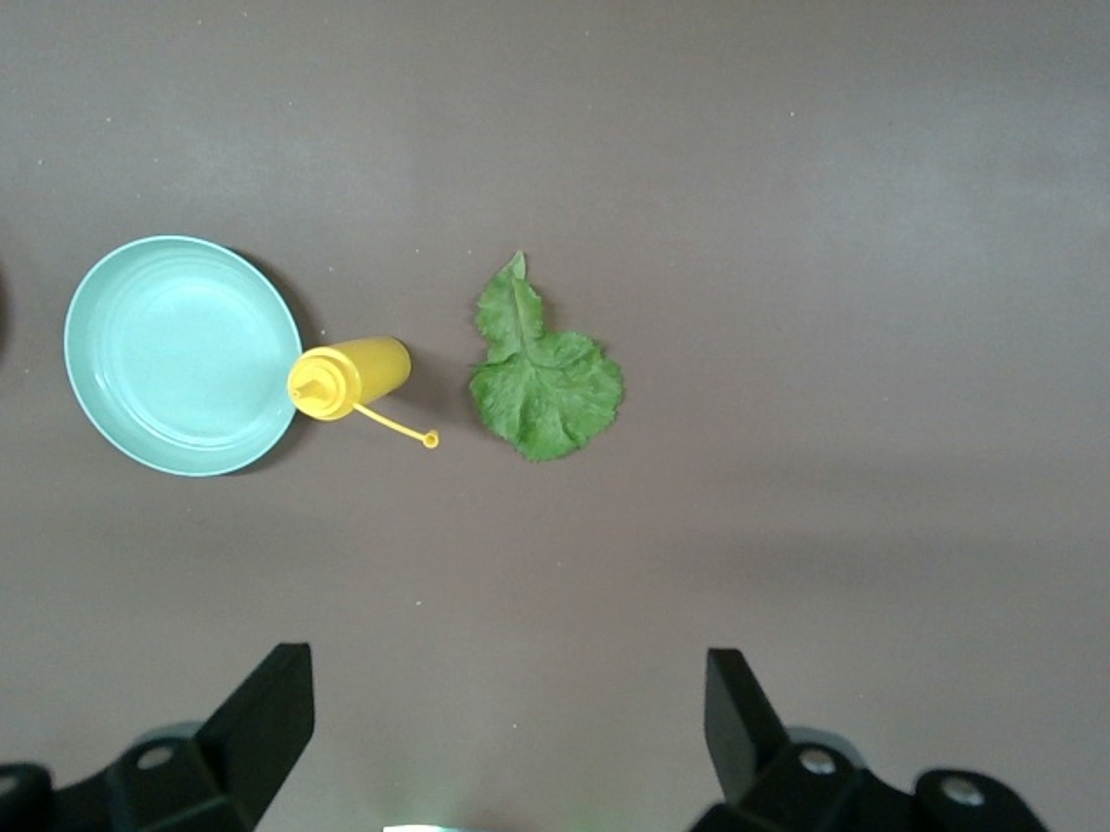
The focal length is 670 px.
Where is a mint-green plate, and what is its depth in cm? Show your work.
Pixel: (182, 342)
Edge pixels: (168, 470), (194, 239)
Size in pixels = √((194 − 168)² + (470 − 239)²) = 232 px
Real size ≈ 19.6 cm
Depth = focal length × real size / size in pixels = 670 × 19.6 / 232 = 56.6 cm
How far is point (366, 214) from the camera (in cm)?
54.7
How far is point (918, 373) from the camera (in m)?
0.560
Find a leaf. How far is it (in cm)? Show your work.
Pixel: (548, 390)
Edge pixels: (477, 307), (589, 439)
Size in pixels = √((589 − 477)² + (439 − 307)²) = 173 px
Real size ≈ 14.5 cm
Depth = focal length × real size / size in pixels = 670 × 14.5 / 173 = 56.2 cm
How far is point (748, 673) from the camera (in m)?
0.132
